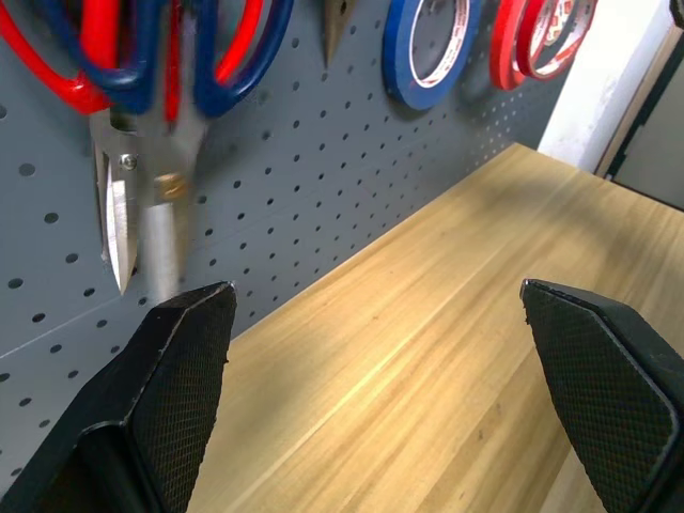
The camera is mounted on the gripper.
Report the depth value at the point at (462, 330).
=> Looks like 34.8 centimetres.
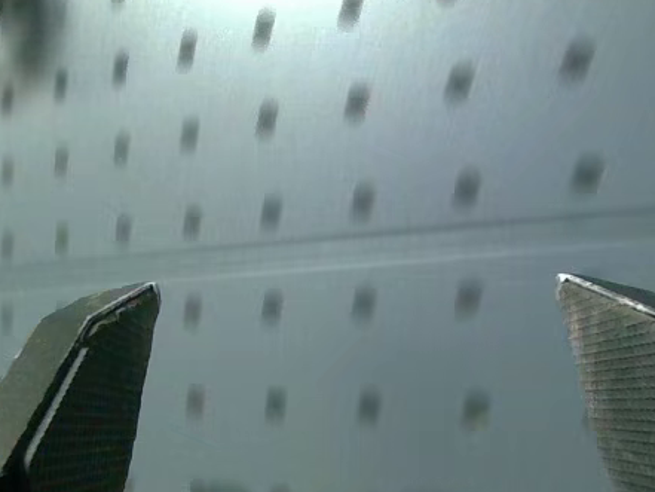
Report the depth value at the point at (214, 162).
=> Looks like 17.9 centimetres.
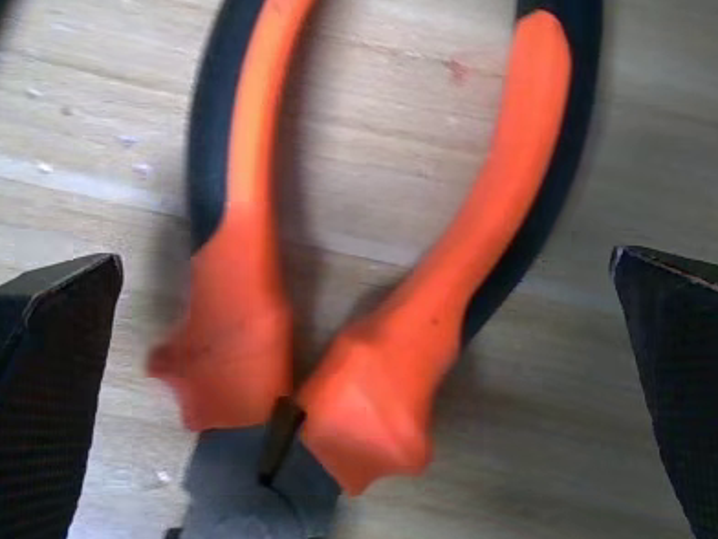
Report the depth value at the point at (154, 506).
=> Looks like 11.1 centimetres.
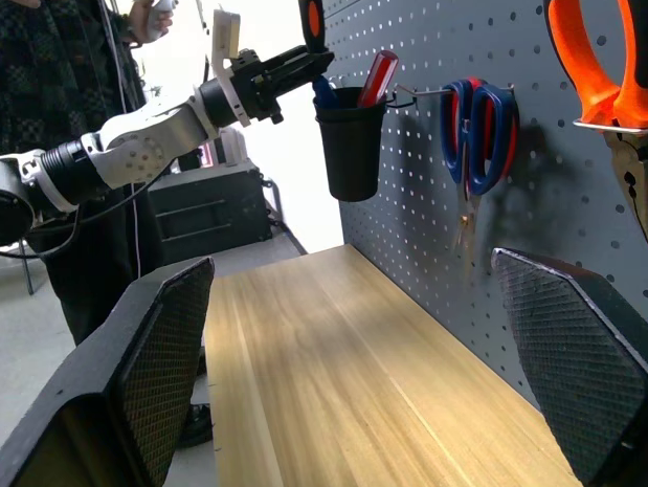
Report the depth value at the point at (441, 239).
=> Looks like 46.3 centimetres.
